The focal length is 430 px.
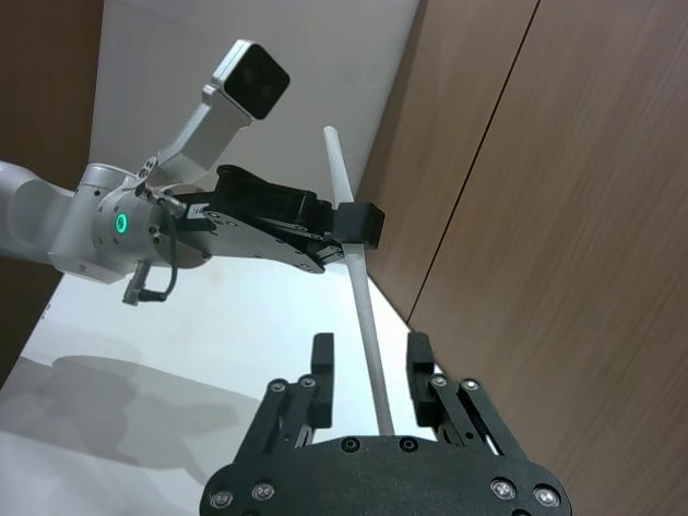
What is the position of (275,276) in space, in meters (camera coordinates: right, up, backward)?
(-0.112, -0.030, -0.706)

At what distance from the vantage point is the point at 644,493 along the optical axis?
0.354 m

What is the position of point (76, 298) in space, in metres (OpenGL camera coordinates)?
(-0.324, -0.049, -0.517)

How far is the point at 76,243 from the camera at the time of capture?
1.032ft

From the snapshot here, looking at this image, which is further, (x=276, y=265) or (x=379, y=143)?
(x=379, y=143)

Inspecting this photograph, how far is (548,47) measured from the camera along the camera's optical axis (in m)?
0.499

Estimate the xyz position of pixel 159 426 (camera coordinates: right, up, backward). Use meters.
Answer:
(-0.167, -0.153, -0.388)

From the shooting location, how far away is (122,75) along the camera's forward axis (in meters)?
0.747

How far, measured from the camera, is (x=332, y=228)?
0.208 meters

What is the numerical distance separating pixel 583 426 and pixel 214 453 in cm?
34.8

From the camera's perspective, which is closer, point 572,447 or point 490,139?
point 572,447

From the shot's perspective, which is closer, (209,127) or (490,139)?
(209,127)

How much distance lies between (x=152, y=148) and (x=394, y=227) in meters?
0.484

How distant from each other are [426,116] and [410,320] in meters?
0.346

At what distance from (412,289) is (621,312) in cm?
35.8

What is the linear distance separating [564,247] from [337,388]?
297 mm

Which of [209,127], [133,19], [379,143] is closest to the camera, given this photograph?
[209,127]

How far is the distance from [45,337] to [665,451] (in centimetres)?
58.5

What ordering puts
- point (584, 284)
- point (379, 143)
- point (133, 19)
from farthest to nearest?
point (379, 143) → point (133, 19) → point (584, 284)

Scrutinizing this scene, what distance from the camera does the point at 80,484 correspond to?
12.60 inches

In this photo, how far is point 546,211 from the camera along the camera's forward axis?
0.478 meters

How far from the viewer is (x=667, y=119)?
36.9 centimetres

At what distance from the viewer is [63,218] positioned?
0.326 metres
